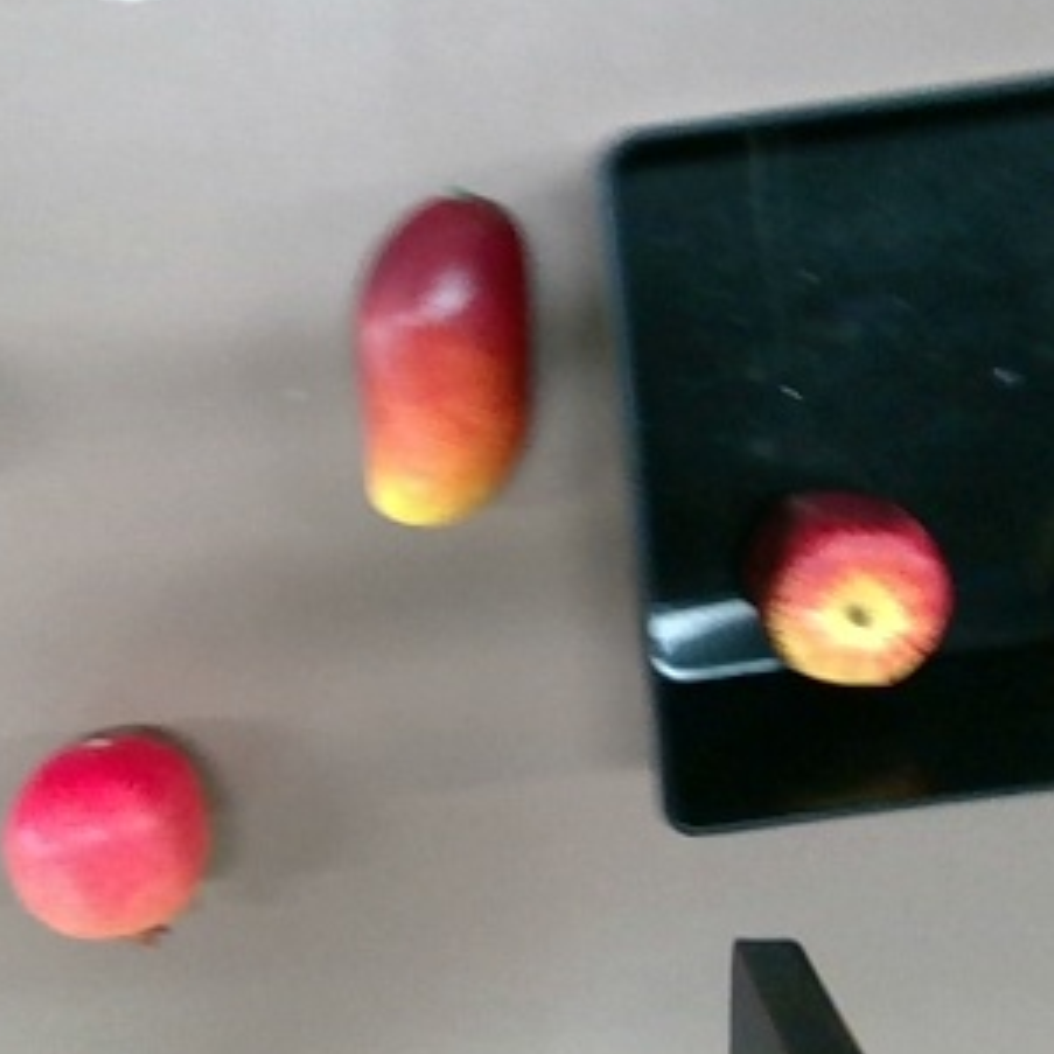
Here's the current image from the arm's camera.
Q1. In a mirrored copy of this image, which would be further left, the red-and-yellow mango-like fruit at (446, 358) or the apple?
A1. the apple

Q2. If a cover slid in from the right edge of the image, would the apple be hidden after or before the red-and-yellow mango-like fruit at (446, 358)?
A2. before

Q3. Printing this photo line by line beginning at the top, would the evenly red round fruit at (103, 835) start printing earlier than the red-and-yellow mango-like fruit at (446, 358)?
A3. no

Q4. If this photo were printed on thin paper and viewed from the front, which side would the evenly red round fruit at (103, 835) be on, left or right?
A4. left

